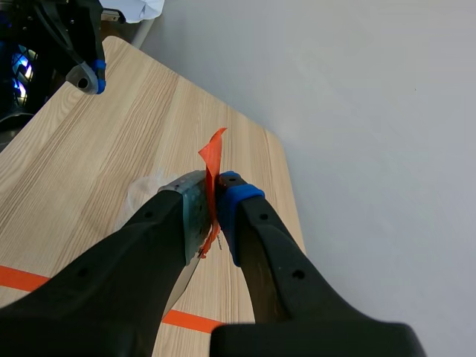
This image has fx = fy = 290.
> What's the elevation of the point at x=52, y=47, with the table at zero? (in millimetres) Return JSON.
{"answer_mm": 220}
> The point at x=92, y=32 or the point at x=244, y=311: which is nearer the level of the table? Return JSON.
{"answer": "point at x=244, y=311"}
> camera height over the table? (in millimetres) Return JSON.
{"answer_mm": 390}
